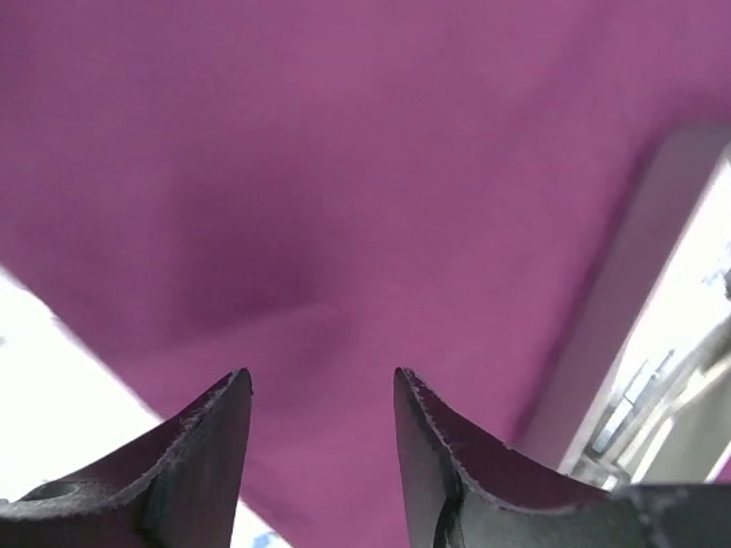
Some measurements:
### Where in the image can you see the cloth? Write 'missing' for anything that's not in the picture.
(x=319, y=161)

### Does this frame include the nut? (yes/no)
no

